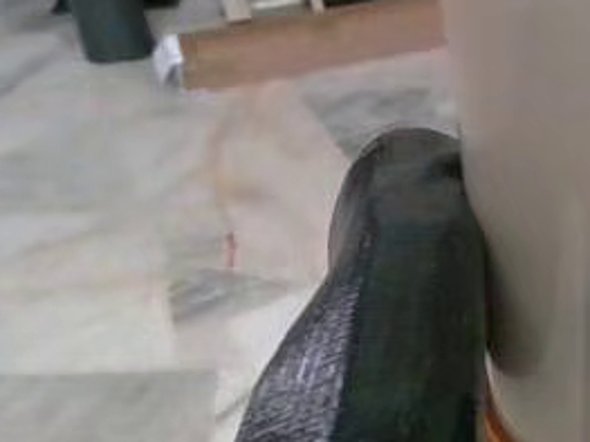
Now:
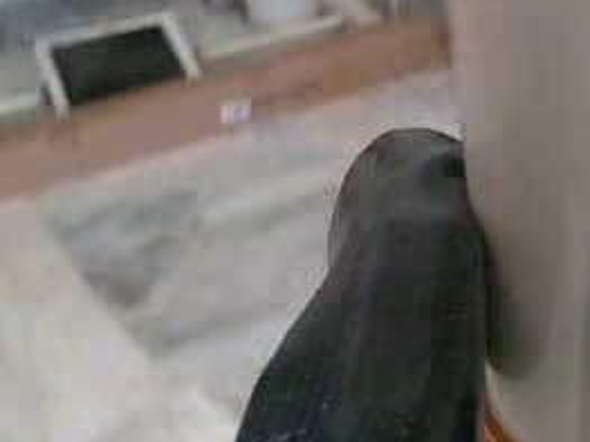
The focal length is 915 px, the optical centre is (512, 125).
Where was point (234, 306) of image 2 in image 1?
hidden
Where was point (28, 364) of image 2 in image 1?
[298, 205]
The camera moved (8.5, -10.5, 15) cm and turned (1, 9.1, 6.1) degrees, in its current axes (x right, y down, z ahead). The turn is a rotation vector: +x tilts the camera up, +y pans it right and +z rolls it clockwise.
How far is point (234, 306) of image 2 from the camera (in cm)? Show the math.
Same point in image 1: hidden, so can't triangulate
Depth by eye ≈ 115.9 cm
